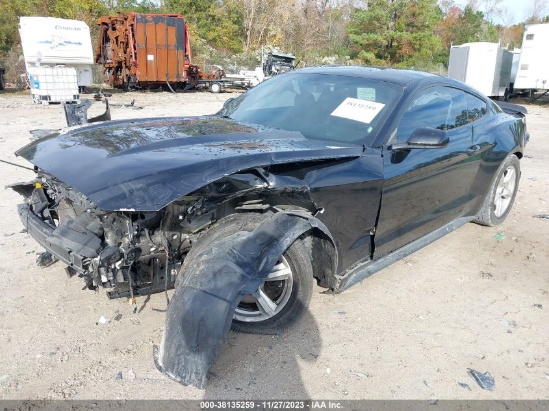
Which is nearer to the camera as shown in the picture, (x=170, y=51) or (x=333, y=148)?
(x=333, y=148)

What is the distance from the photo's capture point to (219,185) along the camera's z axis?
252 cm

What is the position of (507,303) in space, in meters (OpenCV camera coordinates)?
(1.89, 0.79, 3.49)

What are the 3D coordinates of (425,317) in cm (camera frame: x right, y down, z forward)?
(114, 84, 324)

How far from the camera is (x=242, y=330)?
286 centimetres

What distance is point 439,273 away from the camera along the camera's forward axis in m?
3.95

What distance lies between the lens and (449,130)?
12.6 ft

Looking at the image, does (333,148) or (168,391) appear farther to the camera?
(333,148)

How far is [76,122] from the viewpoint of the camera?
4.82 meters

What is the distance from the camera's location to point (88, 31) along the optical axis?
1641 cm

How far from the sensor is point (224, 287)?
230 centimetres

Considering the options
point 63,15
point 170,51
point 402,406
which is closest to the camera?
point 402,406

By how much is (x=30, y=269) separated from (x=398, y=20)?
3391cm

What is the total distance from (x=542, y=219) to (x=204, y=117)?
4.35 metres

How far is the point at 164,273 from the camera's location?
2682 mm

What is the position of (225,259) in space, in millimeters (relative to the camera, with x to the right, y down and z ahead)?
(-274, 299, 2393)

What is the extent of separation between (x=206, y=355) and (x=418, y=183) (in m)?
2.14

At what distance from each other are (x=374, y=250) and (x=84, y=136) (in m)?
2.33

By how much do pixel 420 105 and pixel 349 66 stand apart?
96 cm

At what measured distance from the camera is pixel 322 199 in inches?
111

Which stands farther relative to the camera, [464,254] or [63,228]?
[464,254]

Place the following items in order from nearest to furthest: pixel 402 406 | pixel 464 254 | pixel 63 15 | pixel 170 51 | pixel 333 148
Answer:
pixel 402 406 < pixel 333 148 < pixel 464 254 < pixel 170 51 < pixel 63 15

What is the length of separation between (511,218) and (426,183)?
2.64 meters
